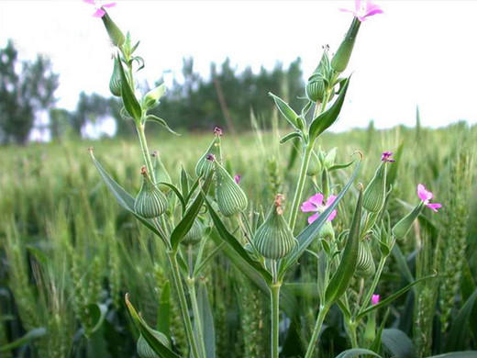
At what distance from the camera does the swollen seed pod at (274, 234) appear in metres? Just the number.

0.290

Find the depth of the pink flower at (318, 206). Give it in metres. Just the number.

0.336

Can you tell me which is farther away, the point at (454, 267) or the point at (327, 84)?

point at (454, 267)

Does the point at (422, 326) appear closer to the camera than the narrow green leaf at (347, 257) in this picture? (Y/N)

N.

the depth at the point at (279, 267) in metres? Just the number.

0.315

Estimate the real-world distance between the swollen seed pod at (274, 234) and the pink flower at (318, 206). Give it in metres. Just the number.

0.051

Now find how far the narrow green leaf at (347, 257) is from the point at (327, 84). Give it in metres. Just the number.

0.079

